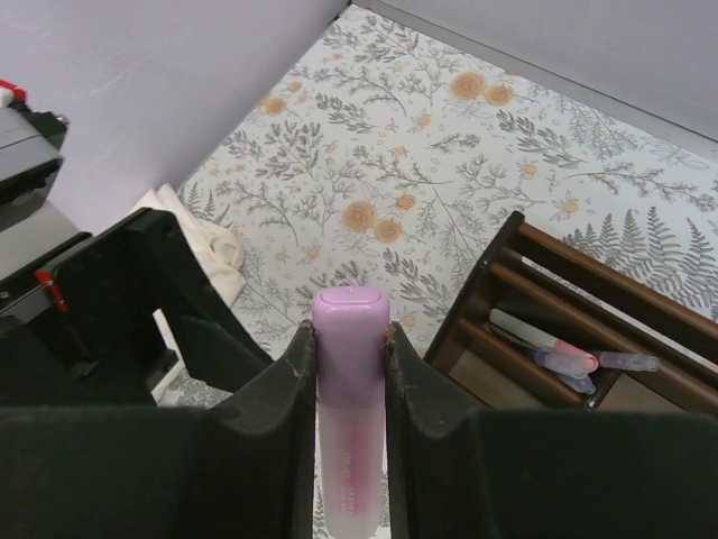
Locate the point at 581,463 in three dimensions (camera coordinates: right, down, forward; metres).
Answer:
(0.016, 0.014, 0.032)

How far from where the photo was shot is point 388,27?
589 millimetres

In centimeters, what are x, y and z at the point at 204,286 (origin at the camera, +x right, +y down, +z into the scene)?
(-7.9, 0.6, 22.4)

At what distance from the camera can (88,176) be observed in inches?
21.87

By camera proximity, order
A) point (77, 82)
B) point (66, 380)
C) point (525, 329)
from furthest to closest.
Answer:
1. point (77, 82)
2. point (525, 329)
3. point (66, 380)

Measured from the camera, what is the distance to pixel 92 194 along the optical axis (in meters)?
0.57

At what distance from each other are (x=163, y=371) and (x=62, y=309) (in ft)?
0.24

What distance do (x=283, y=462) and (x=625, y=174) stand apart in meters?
0.47

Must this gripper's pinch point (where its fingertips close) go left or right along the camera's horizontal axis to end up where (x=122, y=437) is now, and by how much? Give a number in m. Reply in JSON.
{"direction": "left", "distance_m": 0.017}

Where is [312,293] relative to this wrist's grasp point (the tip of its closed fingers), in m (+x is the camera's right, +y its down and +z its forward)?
(-0.050, 0.002, 0.339)

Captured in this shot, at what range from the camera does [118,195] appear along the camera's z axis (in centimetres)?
59.9

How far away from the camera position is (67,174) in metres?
0.54

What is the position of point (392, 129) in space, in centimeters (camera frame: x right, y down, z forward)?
(3.9, -17.4, 52.9)

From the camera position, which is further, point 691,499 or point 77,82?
point 77,82

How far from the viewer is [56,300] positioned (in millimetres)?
179

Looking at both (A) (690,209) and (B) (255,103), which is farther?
(B) (255,103)

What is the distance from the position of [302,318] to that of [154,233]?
0.29m

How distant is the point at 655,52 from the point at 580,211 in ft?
0.51

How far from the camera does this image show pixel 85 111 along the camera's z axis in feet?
1.67

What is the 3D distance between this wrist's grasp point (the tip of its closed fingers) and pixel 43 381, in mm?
114

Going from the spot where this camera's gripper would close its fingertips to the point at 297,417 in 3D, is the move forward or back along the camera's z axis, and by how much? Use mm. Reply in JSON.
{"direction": "back", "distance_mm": 66}

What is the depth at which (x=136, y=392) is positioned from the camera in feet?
0.71

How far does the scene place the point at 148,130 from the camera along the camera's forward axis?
0.57m

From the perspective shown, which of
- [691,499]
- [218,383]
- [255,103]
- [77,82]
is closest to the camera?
[691,499]

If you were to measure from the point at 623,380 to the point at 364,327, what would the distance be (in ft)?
0.81

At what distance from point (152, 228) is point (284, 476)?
167 millimetres

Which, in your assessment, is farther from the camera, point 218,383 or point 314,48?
point 314,48
